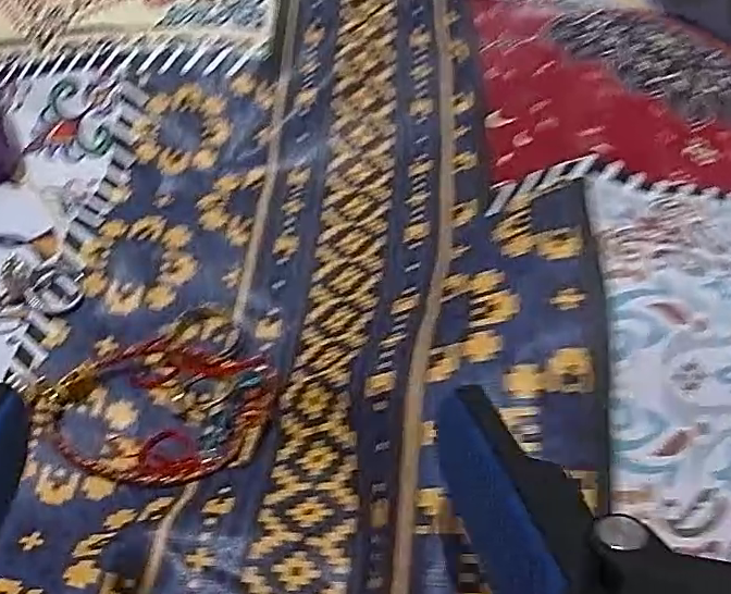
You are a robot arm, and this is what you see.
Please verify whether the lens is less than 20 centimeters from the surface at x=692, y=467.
yes

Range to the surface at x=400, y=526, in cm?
15 centimeters

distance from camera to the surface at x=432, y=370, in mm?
175 millimeters

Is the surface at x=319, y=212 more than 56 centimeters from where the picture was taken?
no

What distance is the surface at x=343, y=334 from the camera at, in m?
0.21 meters

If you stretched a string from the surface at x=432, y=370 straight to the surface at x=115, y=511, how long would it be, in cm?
10 centimeters

